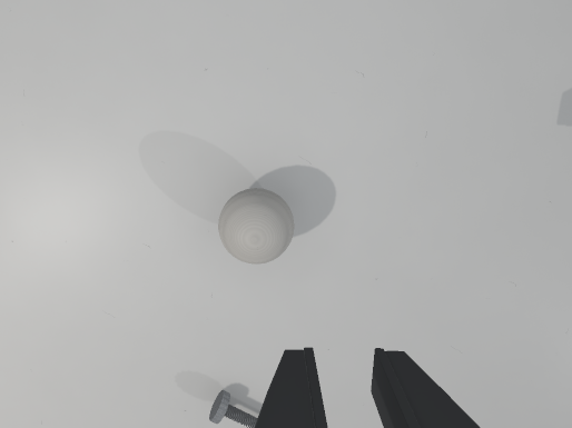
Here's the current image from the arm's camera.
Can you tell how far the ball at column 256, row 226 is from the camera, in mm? 190 millimetres
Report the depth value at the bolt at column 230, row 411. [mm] 257 millimetres
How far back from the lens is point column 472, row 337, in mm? 259 millimetres
